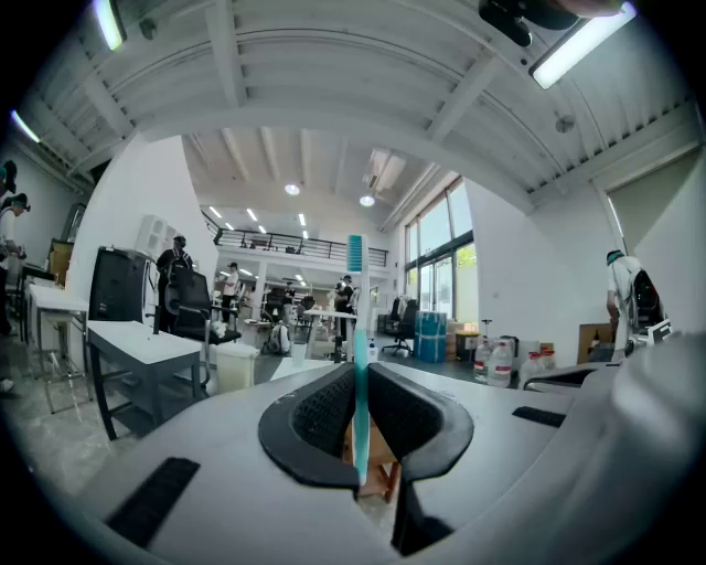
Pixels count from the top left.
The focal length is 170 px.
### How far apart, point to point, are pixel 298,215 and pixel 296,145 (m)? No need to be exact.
2.7 meters.

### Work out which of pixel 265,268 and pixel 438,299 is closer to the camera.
Pixel 438,299.

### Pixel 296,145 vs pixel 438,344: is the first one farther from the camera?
Yes.

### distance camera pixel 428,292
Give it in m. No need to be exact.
4.6 meters.

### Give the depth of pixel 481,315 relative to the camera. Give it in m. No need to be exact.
2.5 meters.

